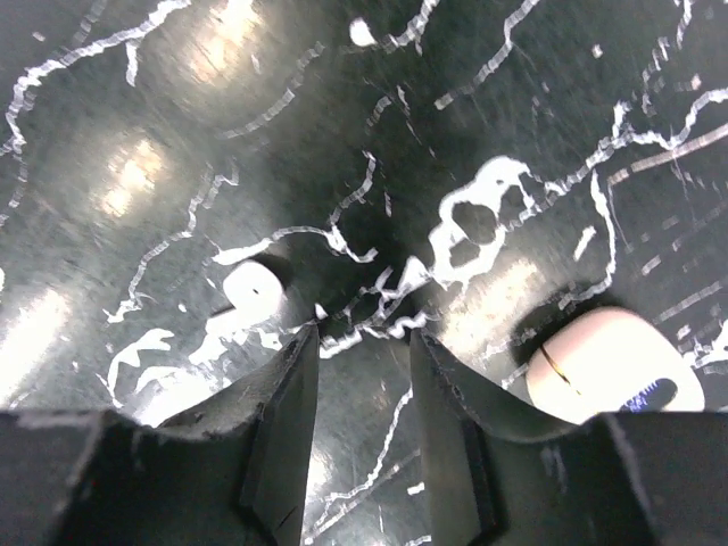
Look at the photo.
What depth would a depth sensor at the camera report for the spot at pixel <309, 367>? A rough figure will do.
13cm.
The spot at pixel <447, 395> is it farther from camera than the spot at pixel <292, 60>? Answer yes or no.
No.
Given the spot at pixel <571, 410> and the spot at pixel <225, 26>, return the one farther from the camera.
The spot at pixel <571, 410>.
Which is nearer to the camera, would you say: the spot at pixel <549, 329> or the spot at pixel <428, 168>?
The spot at pixel <428, 168>.
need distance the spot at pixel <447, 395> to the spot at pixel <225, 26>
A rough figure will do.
11cm.
